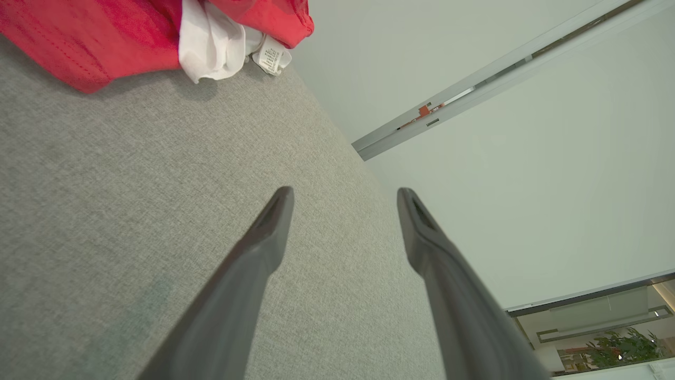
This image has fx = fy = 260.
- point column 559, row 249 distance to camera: 902 mm
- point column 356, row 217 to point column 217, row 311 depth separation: 276 mm
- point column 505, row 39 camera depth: 580 mm
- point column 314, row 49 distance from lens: 653 mm
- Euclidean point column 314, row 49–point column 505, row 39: 456 mm
